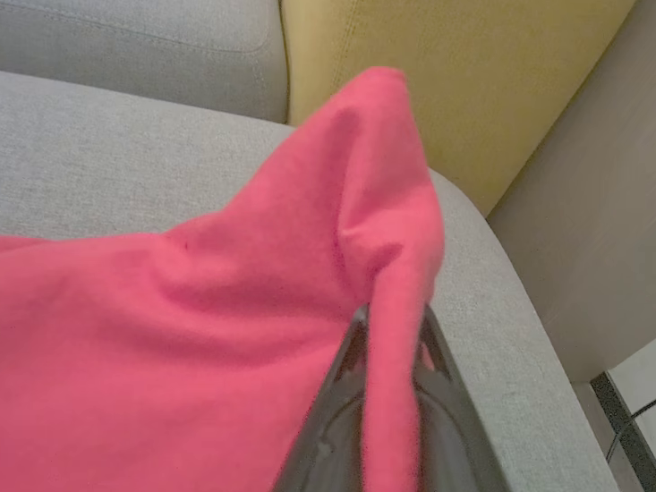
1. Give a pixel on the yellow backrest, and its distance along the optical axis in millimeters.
column 441, row 31, 431 millimetres
